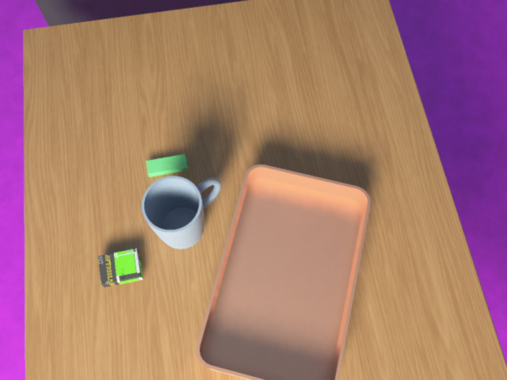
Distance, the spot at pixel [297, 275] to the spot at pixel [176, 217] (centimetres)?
19.1 centimeters
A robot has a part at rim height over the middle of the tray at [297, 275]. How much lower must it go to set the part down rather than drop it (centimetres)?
4.0 centimeters
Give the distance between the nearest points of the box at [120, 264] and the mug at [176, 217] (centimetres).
3.4 centimeters
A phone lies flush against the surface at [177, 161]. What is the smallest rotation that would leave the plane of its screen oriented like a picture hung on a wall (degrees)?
90 degrees
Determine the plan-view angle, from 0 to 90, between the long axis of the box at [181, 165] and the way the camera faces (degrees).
79 degrees
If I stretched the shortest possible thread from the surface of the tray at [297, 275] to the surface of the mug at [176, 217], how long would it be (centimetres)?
2.7 centimeters
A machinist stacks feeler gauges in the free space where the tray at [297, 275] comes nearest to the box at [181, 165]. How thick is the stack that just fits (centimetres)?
8.9 centimeters
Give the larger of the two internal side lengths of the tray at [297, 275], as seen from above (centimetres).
27.1 centimeters
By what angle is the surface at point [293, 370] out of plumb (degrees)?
90 degrees
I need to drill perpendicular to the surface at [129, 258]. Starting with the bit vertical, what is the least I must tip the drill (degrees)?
0 degrees
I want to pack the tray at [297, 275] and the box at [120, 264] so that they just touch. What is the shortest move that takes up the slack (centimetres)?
10.1 centimeters
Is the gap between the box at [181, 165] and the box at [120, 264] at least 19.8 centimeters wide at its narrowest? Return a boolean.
false
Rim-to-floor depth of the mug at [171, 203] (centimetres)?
9.6 centimeters
